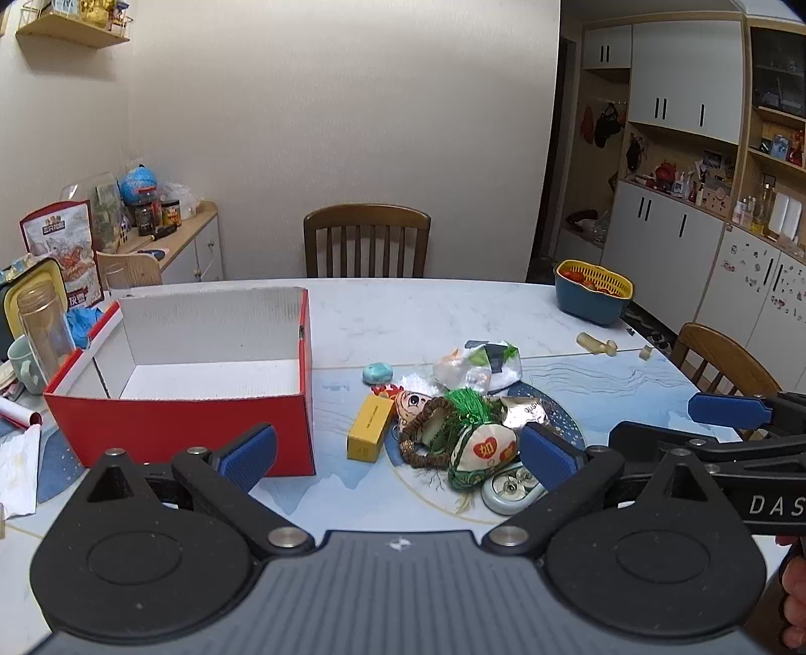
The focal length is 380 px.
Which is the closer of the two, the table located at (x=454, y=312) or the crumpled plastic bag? the crumpled plastic bag
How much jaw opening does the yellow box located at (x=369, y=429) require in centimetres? roughly 3.4 centimetres
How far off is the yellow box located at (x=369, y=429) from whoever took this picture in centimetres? roughly 37.3 centimetres
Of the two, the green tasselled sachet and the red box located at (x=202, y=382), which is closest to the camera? the green tasselled sachet
